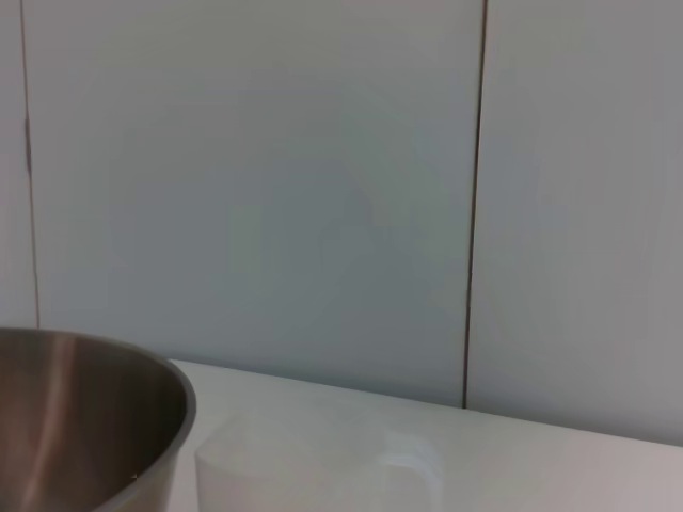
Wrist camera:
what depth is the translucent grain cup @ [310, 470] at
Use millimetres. The translucent grain cup @ [310, 470] sits about 363 mm away.
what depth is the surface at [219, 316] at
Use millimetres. The surface at [219, 316] sits about 531 mm away.
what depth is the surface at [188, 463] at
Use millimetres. The surface at [188, 463] sits about 369 mm away.
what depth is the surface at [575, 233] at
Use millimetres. The surface at [575, 233] sits about 414 mm away.
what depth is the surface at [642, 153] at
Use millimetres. The surface at [642, 153] sits about 394 mm away.
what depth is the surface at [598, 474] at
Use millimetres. The surface at [598, 474] sits about 367 mm away.
